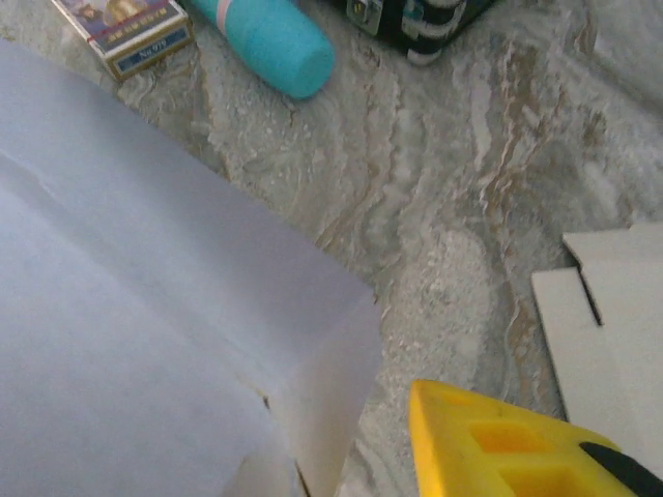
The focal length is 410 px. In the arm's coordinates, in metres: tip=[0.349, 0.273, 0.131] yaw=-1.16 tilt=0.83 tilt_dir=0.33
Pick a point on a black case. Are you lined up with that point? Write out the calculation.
Black case: at (418, 26)
Where the gripper would land, going straight down: (318, 407)
Gap right in the image ≈ 0.058 m
Gap up in the image ≈ 0.208 m
Image right, in the arm's axes = (cos(yaw), sin(yaw)) = (cos(-1.16), sin(-1.16)) = (0.399, -0.917)
Image up, in the arm's axes = (-sin(yaw), cos(yaw)) = (0.917, 0.399)
Move = gap right × image right + gap up × image up = 0.058 × (0.399, -0.917) + 0.208 × (0.917, 0.399) = (0.214, 0.030) m
Goal = tip + move = (0.349, 0.273) + (0.214, 0.030) = (0.563, 0.303) m
Length of the move = √(0.214² + 0.030²) = 0.216 m
Lined up (within 0.02 m)? 0.216 ≥ 0.02, so no
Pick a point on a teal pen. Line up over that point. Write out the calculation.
Teal pen: at (270, 33)
Where the gripper would land, going straight down: (318, 407)
Gap right in the image ≈ -0.027 m
Gap up in the image ≈ 0.193 m
Image right, in the arm's axes = (cos(yaw), sin(yaw)) = (cos(-1.16), sin(-1.16)) = (0.399, -0.917)
Image up, in the arm's axes = (-sin(yaw), cos(yaw)) = (0.917, 0.399)
Move = gap right × image right + gap up × image up = -0.027 × (0.399, -0.917) + 0.193 × (0.917, 0.399) = (0.166, 0.102) m
Goal = tip + move = (0.349, 0.273) + (0.166, 0.102) = (0.515, 0.375) m
Length of the move = √(0.166² + 0.102²) = 0.195 m
Lined up already (within 0.02 m)? 0.195 ≥ 0.02, so no
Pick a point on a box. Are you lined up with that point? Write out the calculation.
Box: at (132, 33)
Where the gripper would land, going straight down: (318, 407)
Gap right in the image ≈ -0.114 m
Gap up in the image ≈ 0.216 m
Image right, in the arm's axes = (cos(yaw), sin(yaw)) = (cos(-1.16), sin(-1.16)) = (0.399, -0.917)
Image up, in the arm's axes = (-sin(yaw), cos(yaw)) = (0.917, 0.399)
Move = gap right × image right + gap up × image up = -0.114 × (0.399, -0.917) + 0.216 × (0.917, 0.399) = (0.153, 0.191) m
Goal = tip + move = (0.349, 0.273) + (0.153, 0.191) = (0.502, 0.464) m
Length of the move = √(0.153² + 0.191²) = 0.245 m
Lined up (within 0.02 m)? 0.245 ≥ 0.02, so no
